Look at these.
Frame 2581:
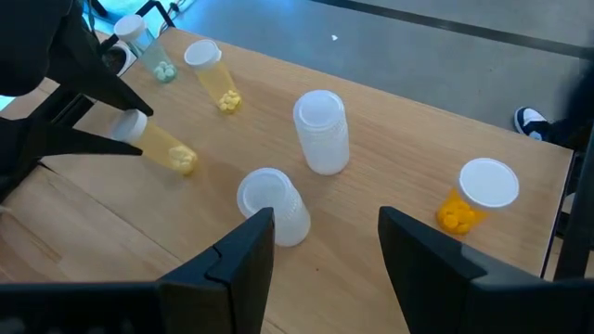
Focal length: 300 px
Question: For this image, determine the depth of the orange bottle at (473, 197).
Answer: 14.5cm

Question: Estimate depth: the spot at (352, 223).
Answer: 21.0cm

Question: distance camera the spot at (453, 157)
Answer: 21.9cm

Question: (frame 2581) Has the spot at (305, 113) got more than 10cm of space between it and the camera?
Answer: yes

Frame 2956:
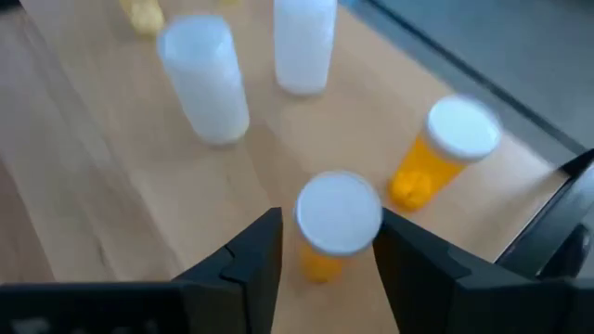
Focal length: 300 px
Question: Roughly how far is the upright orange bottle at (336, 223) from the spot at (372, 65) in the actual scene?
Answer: 15.2cm

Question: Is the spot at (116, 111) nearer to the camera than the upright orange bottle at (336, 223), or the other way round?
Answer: the upright orange bottle at (336, 223)

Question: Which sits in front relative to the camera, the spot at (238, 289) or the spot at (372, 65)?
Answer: the spot at (238, 289)

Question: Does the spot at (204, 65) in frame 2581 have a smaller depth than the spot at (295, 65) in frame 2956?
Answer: no

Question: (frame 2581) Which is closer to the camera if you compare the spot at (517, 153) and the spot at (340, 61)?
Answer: the spot at (517, 153)

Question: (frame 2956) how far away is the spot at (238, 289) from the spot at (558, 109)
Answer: 200.5cm

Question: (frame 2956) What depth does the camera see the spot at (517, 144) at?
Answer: 18.4cm

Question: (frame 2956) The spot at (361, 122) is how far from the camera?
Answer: 18.6cm

